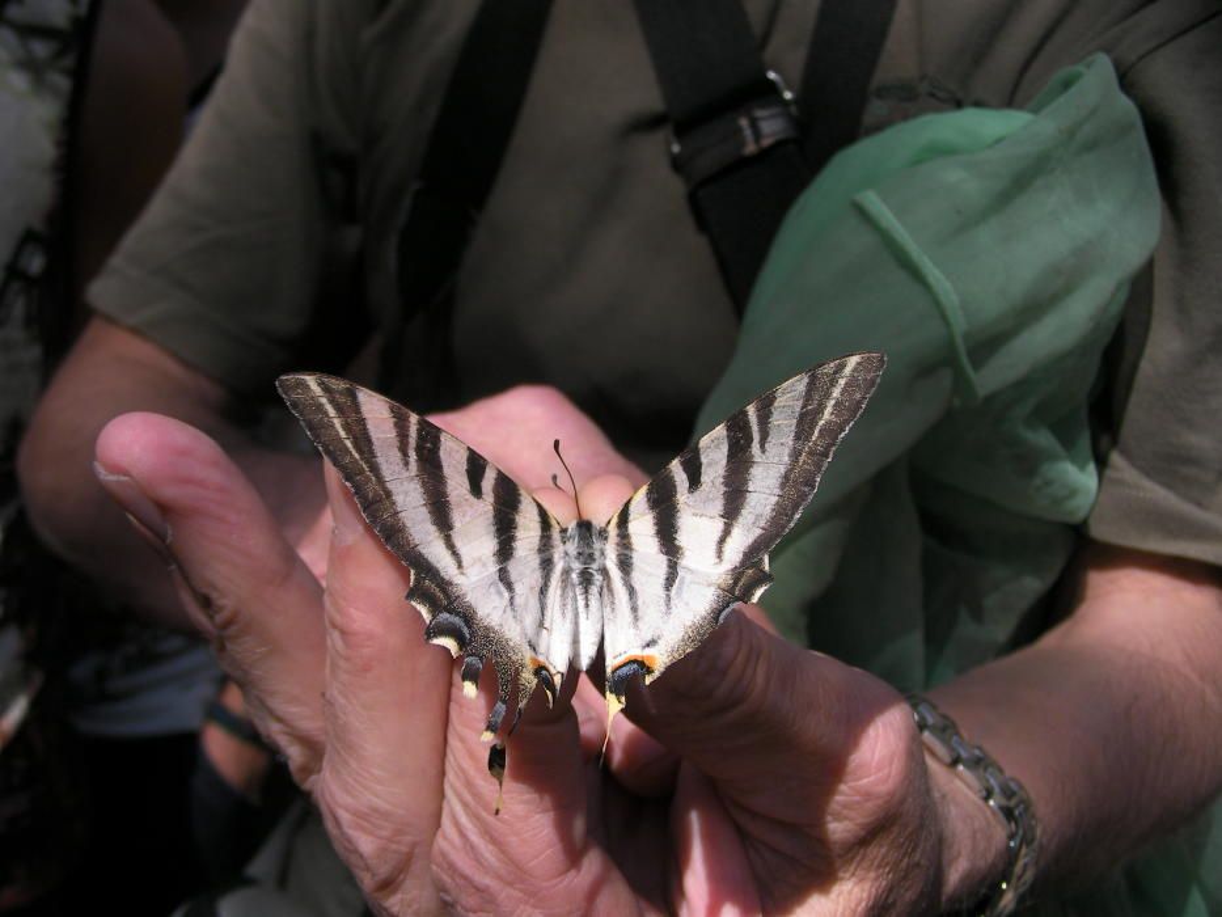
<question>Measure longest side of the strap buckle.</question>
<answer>approximately 4.5 centimetres</answer>
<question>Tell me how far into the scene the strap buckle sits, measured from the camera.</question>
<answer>approximately 46.3 centimetres</answer>
